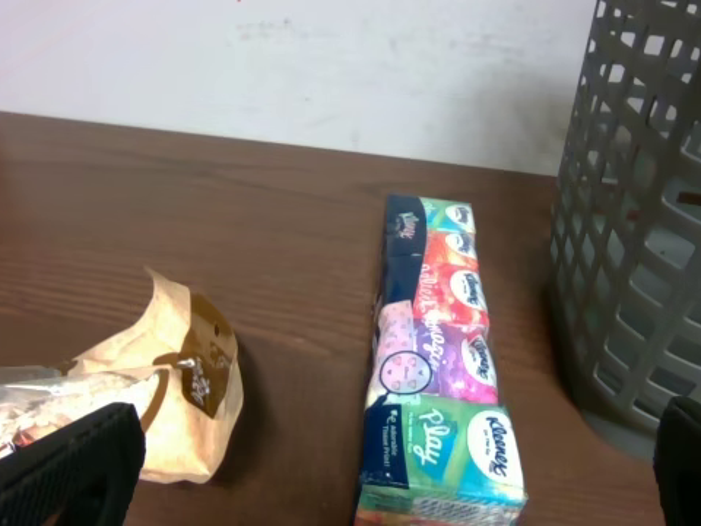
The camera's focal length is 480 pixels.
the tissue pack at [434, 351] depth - 0.25 m
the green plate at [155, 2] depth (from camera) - no green plate visible
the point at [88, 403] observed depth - 0.23 m
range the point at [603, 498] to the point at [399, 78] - 0.47 m
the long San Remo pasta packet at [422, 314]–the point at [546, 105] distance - not found
